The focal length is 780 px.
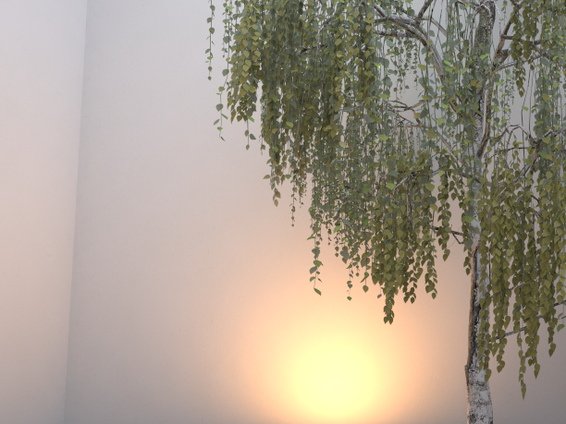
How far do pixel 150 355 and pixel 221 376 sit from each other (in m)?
0.43

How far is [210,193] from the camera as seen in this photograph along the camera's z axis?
437 centimetres

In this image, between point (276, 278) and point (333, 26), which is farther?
point (276, 278)

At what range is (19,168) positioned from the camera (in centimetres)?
433

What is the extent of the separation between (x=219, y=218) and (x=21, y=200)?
37.8 inches

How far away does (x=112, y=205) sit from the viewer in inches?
181

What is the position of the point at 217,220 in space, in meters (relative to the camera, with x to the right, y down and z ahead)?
(-0.33, 0.05, 4.32)

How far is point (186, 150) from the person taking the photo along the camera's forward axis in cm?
446

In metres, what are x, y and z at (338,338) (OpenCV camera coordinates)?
(0.29, 0.64, 3.95)

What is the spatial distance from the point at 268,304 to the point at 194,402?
2.09 ft

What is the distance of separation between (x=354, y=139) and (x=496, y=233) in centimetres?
116

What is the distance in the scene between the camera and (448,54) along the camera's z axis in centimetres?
237

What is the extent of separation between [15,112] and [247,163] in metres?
1.15

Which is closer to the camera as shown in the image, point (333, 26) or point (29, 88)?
point (333, 26)

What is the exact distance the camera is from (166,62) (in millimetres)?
4590

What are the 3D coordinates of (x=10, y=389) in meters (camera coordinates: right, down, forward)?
(-1.28, 0.88, 4.21)

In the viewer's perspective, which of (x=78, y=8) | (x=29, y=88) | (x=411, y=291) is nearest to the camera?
(x=411, y=291)

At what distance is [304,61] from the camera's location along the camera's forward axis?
2.92 m

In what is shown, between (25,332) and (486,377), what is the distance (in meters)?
2.76

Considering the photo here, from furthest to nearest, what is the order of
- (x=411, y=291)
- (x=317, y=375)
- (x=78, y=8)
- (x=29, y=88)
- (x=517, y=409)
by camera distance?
(x=78, y=8), (x=29, y=88), (x=317, y=375), (x=517, y=409), (x=411, y=291)

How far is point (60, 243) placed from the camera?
457 centimetres

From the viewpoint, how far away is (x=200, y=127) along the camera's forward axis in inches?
175

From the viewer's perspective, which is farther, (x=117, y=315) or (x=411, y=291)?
(x=117, y=315)
